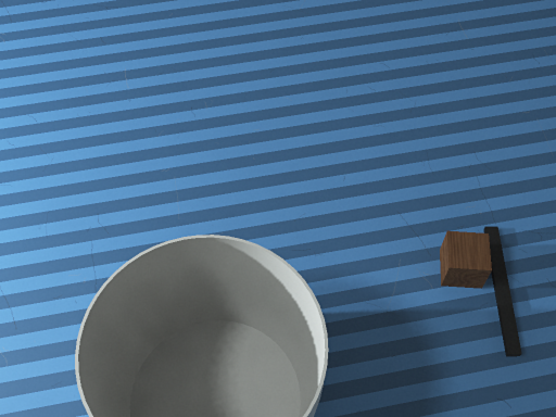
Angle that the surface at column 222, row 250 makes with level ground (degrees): 89
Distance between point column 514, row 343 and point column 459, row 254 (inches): 3.1
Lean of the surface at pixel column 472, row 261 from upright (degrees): 90
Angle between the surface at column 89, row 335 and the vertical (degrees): 1
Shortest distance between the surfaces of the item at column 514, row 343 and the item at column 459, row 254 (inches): 0.3
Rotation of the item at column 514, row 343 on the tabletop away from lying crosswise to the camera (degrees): 89
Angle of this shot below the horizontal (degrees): 59
